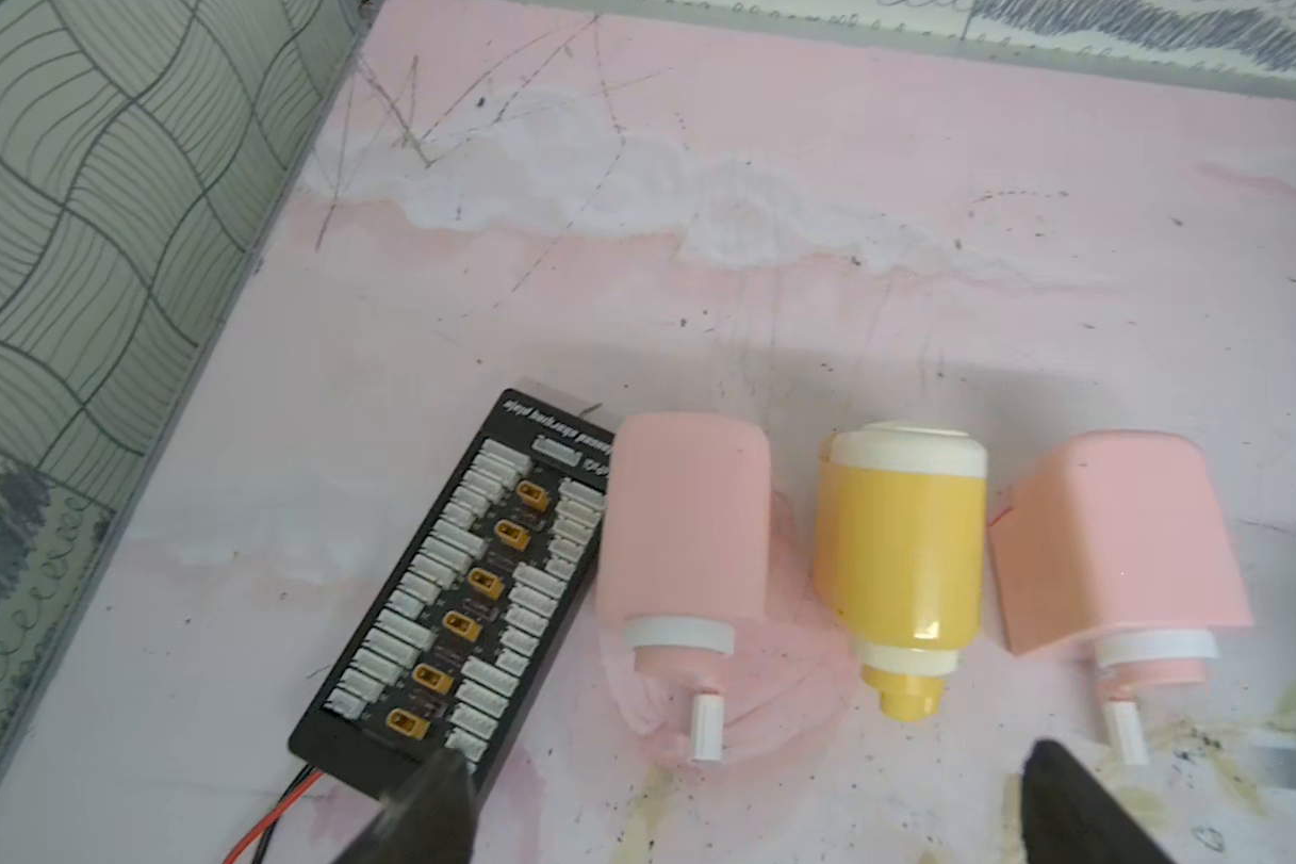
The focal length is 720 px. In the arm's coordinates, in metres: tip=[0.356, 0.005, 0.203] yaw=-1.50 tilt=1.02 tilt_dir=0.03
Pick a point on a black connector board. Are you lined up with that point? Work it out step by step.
Black connector board: pixel (458, 599)
Where the gripper would land if lowered straight down: (721, 824)
Gap right in the image ≈ -0.100 m
Gap up in the image ≈ 0.068 m
Image right, in the arm's axes = (cos(yaw), sin(yaw)) = (cos(-1.50), sin(-1.50)) = (0.071, -0.997)
Image up, in the arm's axes = (-sin(yaw), cos(yaw)) = (0.997, 0.071)
Move = gap right * image right + gap up * image up = -0.100 * (0.071, -0.997) + 0.068 * (0.997, 0.071) = (0.061, 0.105) m
Target = tip + move = (0.356, 0.005) + (0.061, 0.105) = (0.417, 0.110) m
Distance to move = sqrt(0.061^2 + 0.105^2) = 0.121 m
Lined up (within 0.02 m)? 0.121 >= 0.02, so no
